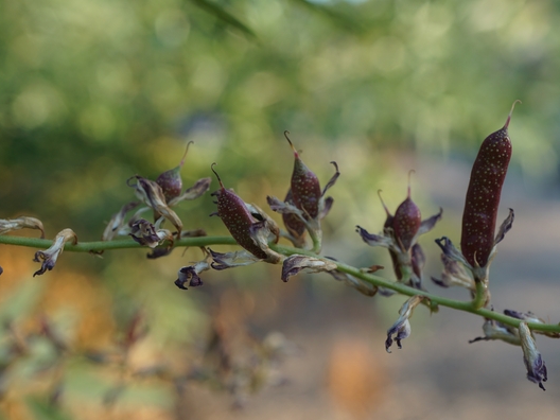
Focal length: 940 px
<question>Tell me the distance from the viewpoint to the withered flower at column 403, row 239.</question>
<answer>126 mm.</answer>
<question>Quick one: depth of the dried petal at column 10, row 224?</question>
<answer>116 mm.</answer>
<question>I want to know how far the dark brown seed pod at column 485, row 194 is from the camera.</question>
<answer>117 mm.</answer>
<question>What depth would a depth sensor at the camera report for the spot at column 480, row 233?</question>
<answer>119 mm.</answer>
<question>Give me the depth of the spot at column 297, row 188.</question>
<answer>123 mm.</answer>
